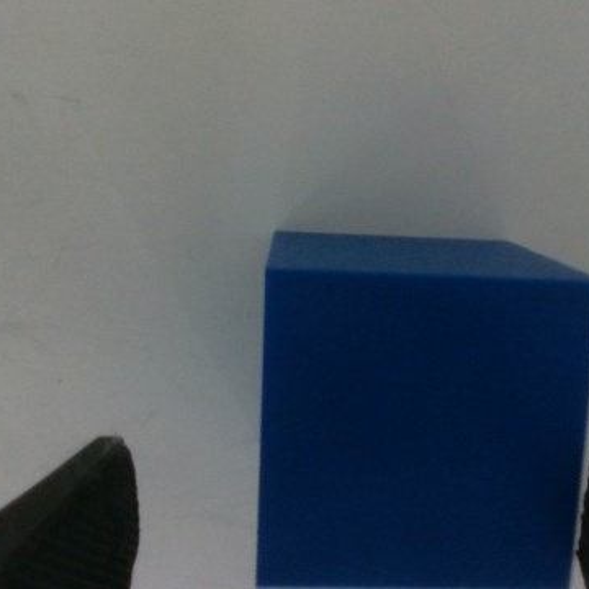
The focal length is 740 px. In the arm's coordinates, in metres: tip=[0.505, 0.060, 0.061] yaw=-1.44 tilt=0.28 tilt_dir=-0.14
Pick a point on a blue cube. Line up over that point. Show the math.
Blue cube: pixel (429, 408)
Going straight down, the gripper lands at: (357, 497)
Offset right in the picture ≈ 0.010 m
Offset up in the picture ≈ 0.016 m
Picture right, in the arm's axes = (cos(yaw), sin(yaw)) = (cos(-1.44), sin(-1.44)) = (0.130, -0.991)
Picture up, in the arm's axes = (-sin(yaw), cos(yaw)) = (0.991, 0.130)
Move = offset right × picture right + offset up × picture up = 0.010 × (0.130, -0.991) + 0.016 × (0.991, 0.130) = (0.017, -0.008) m
Goal = tip + move = (0.505, 0.060) + (0.017, -0.008) = (0.522, 0.052) m
Length of the move = √(0.017² + (-0.008)²) = 0.019 m
Lined up to begin with (within 0.02 m)? 0.019 < 0.02, so yes
